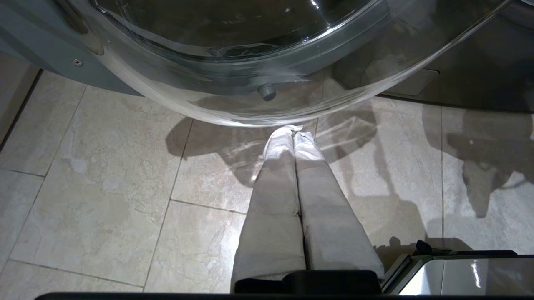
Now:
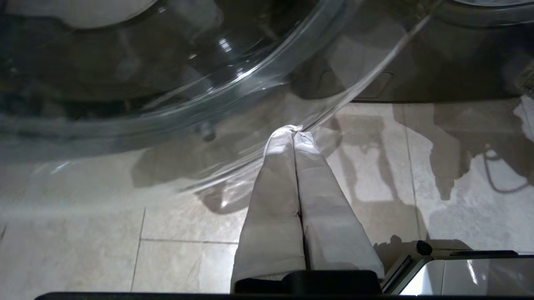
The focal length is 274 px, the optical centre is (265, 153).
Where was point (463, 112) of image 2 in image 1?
[504, 123]
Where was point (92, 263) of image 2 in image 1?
[123, 214]
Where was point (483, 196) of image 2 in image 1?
[514, 209]
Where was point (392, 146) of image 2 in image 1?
[426, 146]
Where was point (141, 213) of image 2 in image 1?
[173, 175]
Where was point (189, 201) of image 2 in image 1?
[221, 170]
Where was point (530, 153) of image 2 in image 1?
out of view
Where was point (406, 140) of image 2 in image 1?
[440, 142]
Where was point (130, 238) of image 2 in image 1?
[161, 197]
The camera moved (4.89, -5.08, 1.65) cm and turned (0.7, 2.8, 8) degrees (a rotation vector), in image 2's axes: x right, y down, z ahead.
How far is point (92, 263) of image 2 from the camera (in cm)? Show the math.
In image 1: (123, 214)
Lens distortion: small
Corrected for the turn = (123, 214) rotated by (-0.7, -2.8, -8) degrees = (116, 240)
Parallax in x = 116 − 92 = 24 px
Pixels from centre = 116 − 265 = -149 px
Depth = (focal length × move right − pixels from centre × move ahead) ÷ parallax = (274 × 4.89 − (-149) × 1.65) ÷ 24 = (1339.86 − (-245.85)) ÷ 24 = 1585.71 ÷ 24 = 66.1 cm
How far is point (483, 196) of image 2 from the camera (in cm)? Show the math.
In image 1: (514, 209)
Lens distortion: too large to triangulate
Depth ≈ 69.8 cm
